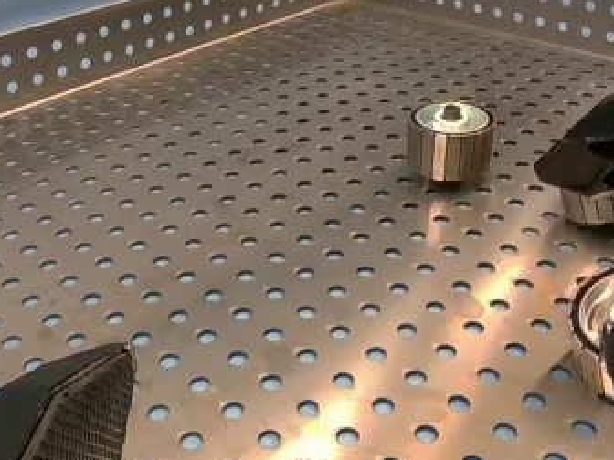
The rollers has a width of 3.4 centimeters.
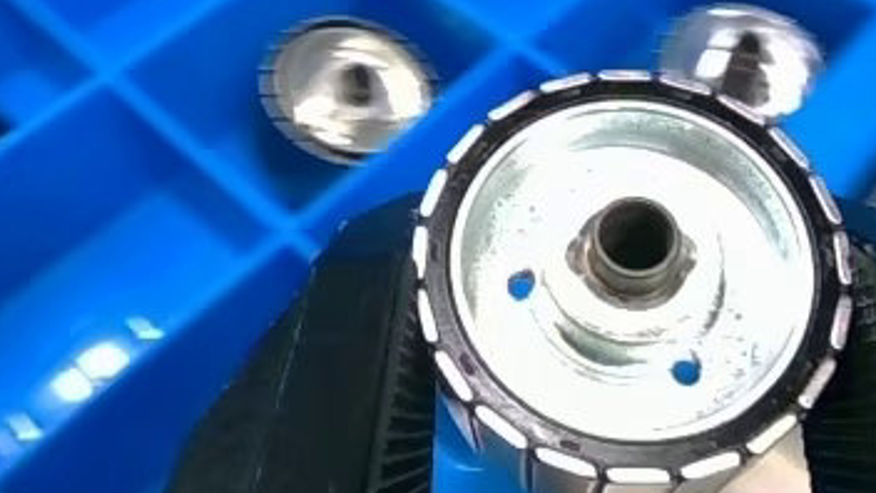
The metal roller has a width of 3.7 centimeters.
